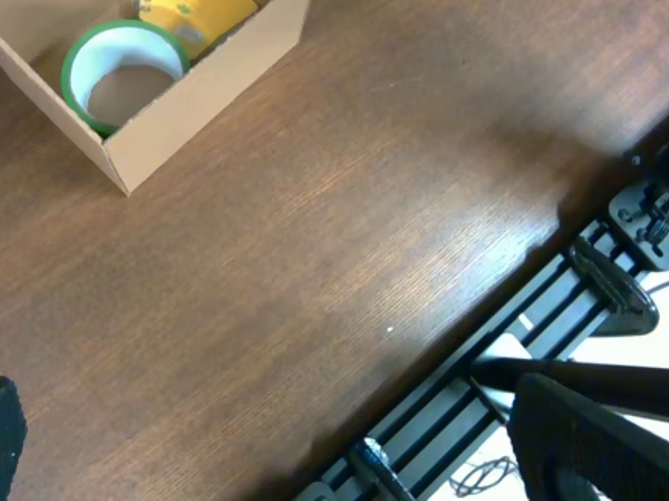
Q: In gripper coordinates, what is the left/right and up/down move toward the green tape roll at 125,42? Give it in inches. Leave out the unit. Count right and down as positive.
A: (-4.3, -1.2)
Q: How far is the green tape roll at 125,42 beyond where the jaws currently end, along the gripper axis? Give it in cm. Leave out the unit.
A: 31.9
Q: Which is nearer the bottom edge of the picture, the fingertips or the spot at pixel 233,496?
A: the spot at pixel 233,496
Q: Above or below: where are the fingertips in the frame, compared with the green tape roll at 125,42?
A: below
